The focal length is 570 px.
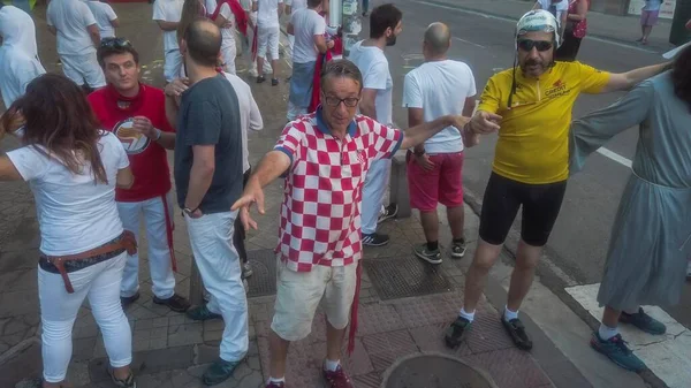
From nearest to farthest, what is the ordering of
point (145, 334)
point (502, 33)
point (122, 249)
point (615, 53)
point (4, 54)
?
point (122, 249) → point (145, 334) → point (4, 54) → point (615, 53) → point (502, 33)

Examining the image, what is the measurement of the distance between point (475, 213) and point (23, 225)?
4279 millimetres

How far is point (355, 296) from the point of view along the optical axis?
308cm

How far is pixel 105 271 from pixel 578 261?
3.78 meters

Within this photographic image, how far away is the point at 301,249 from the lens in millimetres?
2691

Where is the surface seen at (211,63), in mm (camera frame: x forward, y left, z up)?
(2881, 683, 662)

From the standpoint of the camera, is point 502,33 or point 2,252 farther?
point 502,33

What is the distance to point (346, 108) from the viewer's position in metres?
2.53

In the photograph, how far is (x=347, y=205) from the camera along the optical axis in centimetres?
267

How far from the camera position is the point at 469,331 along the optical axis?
378 centimetres

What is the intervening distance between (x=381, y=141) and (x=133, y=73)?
1527 millimetres

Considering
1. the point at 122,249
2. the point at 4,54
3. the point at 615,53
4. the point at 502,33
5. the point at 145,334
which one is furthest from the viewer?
the point at 502,33

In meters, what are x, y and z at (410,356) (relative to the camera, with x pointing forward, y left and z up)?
(3.55, -0.41, -1.02)

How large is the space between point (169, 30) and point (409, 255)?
495 centimetres

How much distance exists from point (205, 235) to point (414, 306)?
66.5 inches

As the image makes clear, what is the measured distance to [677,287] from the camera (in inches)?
133

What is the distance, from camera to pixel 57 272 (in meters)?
2.73

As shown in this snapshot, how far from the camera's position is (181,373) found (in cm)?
336

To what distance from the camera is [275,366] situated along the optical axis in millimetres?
3076

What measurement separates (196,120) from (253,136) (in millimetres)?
4828

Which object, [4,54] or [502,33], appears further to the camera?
[502,33]

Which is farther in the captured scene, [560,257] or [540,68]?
[560,257]

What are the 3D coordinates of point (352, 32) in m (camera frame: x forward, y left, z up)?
(5.91, -0.08, 1.68)
